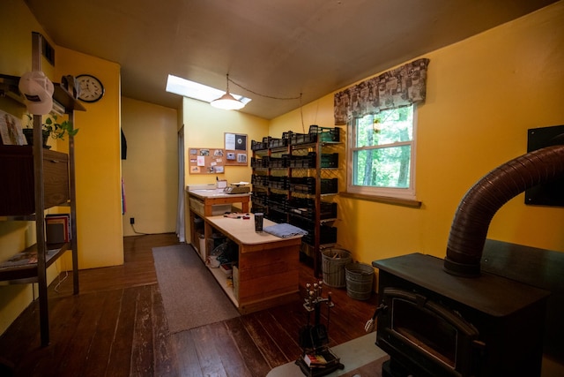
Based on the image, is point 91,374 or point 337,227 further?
point 337,227

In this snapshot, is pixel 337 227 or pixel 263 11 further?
pixel 337 227

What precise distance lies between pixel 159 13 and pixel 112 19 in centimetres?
60

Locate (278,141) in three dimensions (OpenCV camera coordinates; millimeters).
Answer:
(-59, -692, 3699)

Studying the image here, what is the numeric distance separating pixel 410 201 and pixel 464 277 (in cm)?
107

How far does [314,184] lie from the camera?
9.65 feet

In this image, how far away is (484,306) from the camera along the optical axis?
0.98 m

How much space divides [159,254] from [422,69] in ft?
13.1

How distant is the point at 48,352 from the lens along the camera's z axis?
1.68 metres

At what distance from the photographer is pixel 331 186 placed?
3023mm

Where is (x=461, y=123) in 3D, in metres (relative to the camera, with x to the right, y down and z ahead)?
(1.33, -0.48, 1.85)

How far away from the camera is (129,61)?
3133mm

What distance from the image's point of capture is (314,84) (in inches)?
115

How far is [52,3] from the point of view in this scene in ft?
7.04

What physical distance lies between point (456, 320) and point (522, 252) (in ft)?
2.83

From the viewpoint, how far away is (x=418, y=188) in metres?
2.17

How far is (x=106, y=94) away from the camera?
3180mm

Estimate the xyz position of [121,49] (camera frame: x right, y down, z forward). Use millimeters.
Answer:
(-1846, -1588, 2865)

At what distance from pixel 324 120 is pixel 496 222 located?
84.3 inches

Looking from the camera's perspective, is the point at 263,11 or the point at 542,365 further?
the point at 263,11

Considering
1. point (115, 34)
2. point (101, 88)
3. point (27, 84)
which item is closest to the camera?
point (27, 84)

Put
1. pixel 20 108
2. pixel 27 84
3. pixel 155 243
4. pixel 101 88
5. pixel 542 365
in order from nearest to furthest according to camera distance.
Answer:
pixel 542 365 < pixel 27 84 < pixel 20 108 < pixel 101 88 < pixel 155 243

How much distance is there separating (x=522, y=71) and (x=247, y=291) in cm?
249
